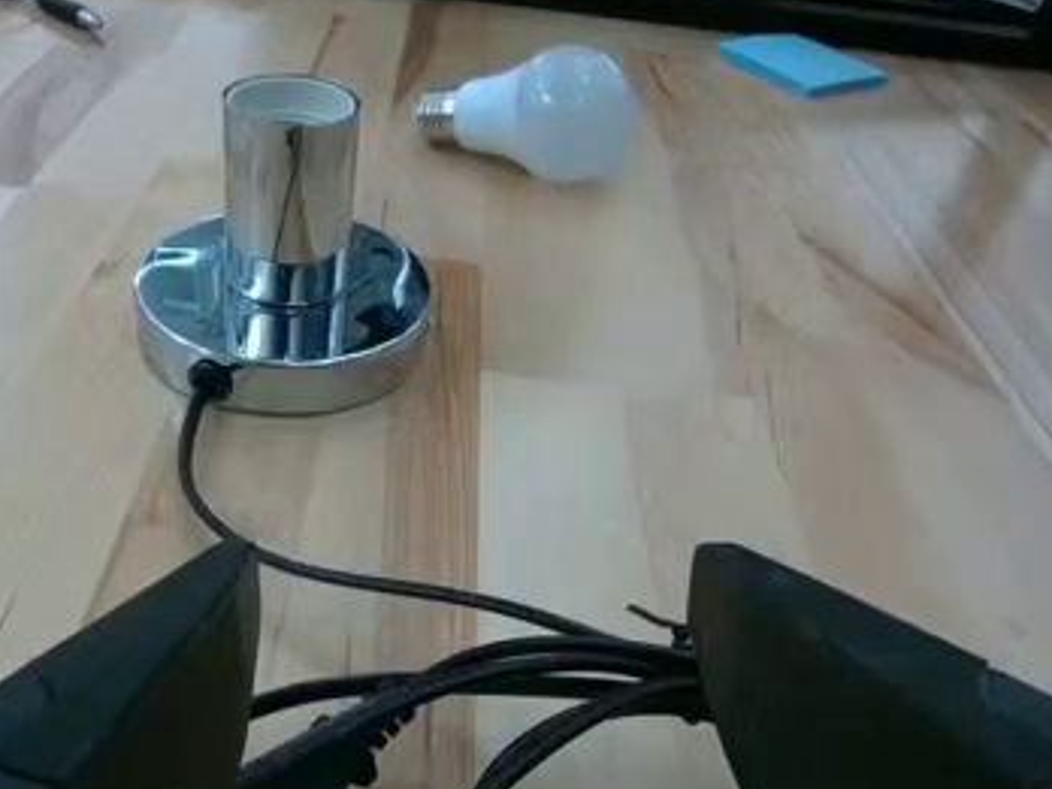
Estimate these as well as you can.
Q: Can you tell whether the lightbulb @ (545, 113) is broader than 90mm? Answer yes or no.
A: no
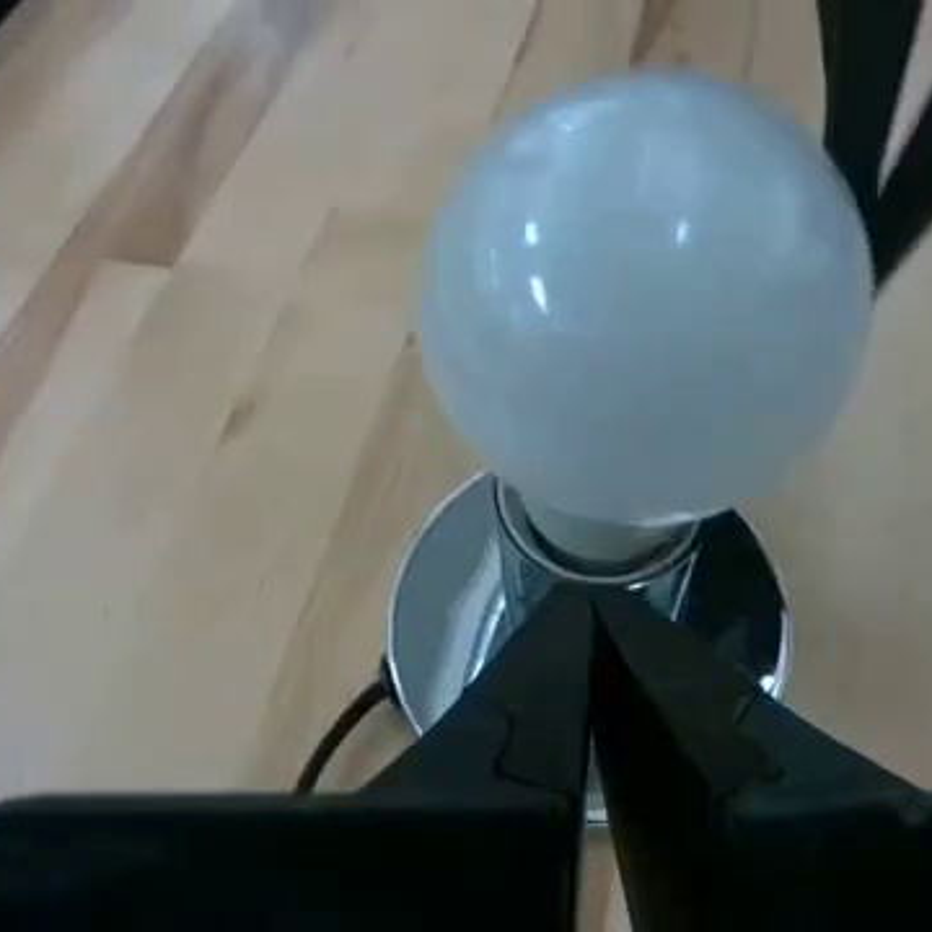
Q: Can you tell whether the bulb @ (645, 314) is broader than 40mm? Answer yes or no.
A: yes
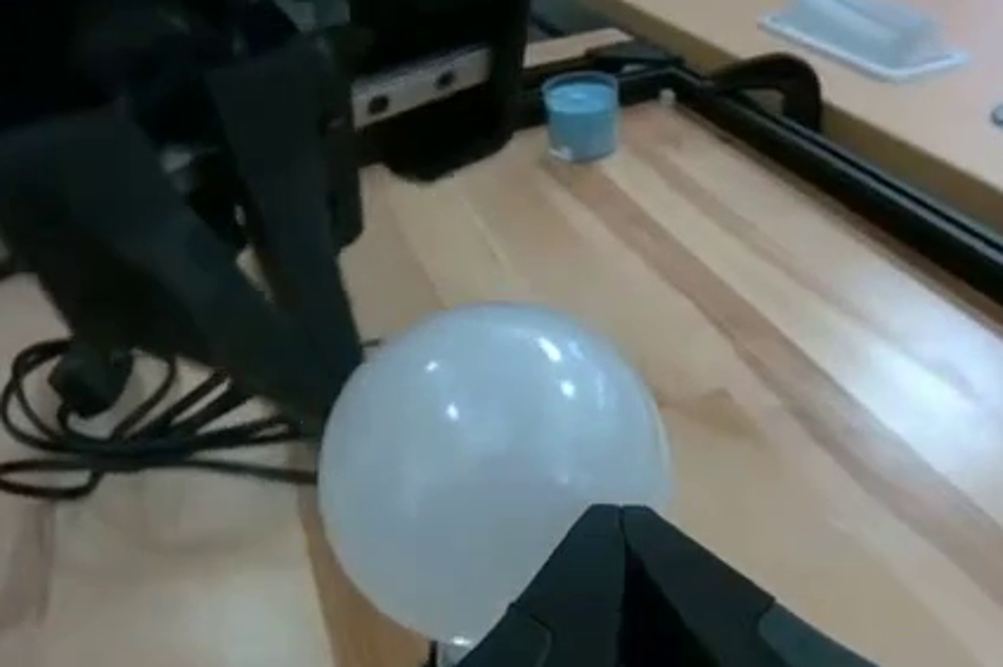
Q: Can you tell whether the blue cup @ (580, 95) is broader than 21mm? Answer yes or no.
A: yes
